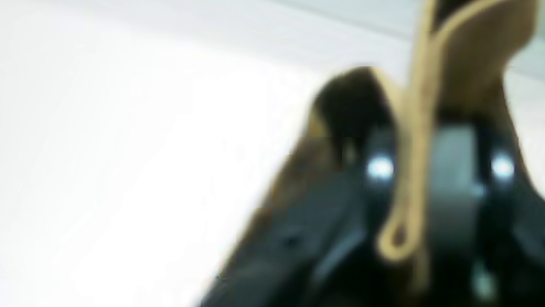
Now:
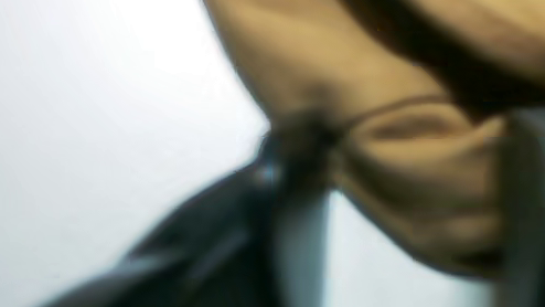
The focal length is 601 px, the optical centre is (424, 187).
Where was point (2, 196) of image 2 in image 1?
out of view
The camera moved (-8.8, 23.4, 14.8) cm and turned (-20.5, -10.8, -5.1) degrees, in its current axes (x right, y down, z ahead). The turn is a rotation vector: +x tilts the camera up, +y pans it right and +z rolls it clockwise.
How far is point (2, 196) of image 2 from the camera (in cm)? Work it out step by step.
Same point in image 1: out of view, so can't triangulate
Depth by eye ≈ 9.9 cm
